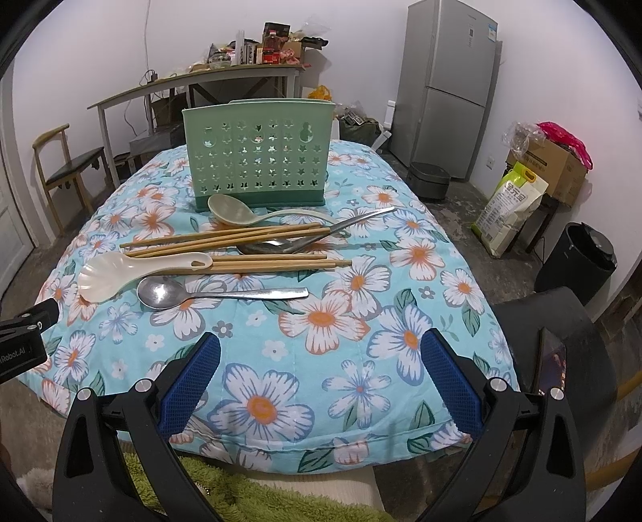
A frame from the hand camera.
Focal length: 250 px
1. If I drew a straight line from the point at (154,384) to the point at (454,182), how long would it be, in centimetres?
around 231.6cm
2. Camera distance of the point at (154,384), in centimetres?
around 6.4cm
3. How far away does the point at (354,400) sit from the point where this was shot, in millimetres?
around 149mm
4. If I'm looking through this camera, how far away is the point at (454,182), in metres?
around 1.852m
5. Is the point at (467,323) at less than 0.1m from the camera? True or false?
false
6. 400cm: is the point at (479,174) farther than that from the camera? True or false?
false
